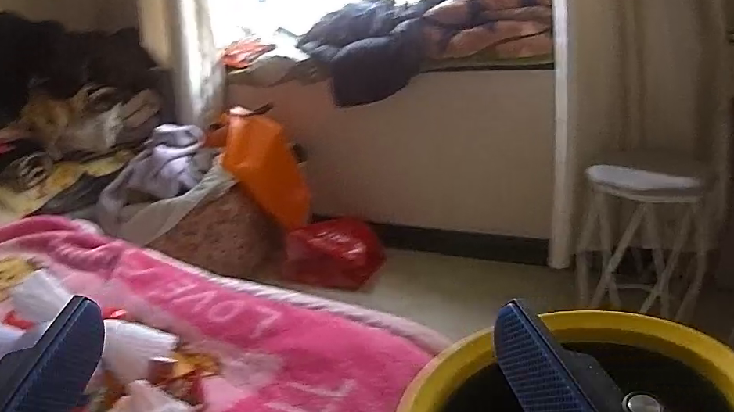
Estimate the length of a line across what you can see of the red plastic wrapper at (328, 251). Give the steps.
Physical size ≈ 34.9 cm
Edge pixels: (286, 247), (385, 257)
Apparent size = √((385 − 286)² + (257 − 247)²) = 100 px
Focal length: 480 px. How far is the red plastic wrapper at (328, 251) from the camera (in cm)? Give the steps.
Depth = focal length × physical size ÷ apparent size = 480 × 34.9 ÷ 100 = 167.5 cm
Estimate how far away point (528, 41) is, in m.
1.284
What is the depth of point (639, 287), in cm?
111.0
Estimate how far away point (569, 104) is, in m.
1.062
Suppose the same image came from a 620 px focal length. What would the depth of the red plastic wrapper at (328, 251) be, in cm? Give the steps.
Depth = focal length × physical size ÷ apparent size = 620 × 34.9 ÷ 100 = 216.4 cm
